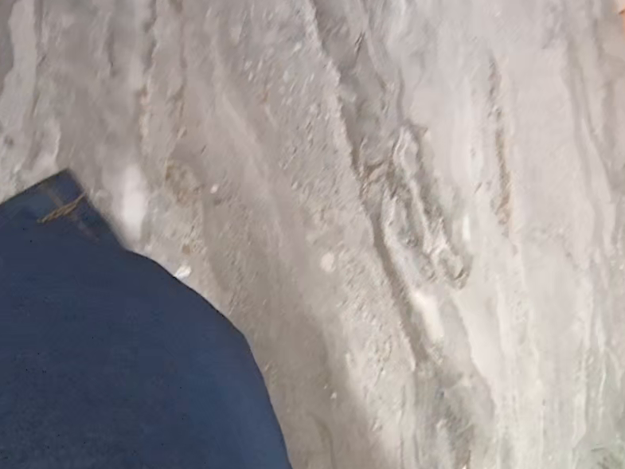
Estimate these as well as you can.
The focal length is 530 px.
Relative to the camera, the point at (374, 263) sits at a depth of 325 mm.
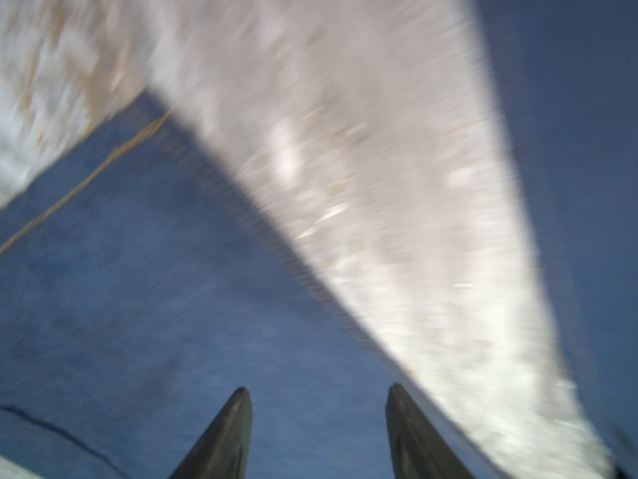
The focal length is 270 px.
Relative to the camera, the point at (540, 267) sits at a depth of 209 mm.
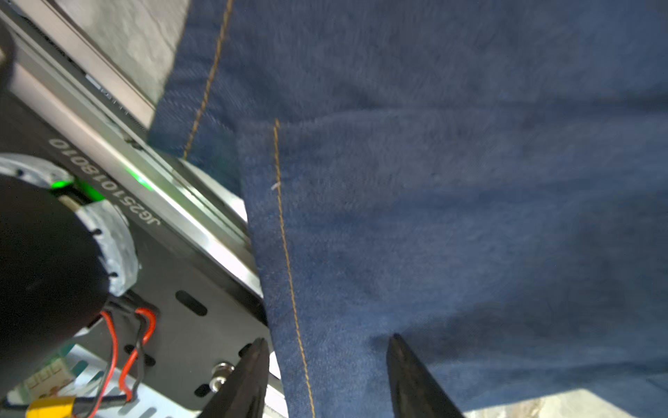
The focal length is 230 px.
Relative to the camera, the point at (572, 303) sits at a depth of 111 mm.
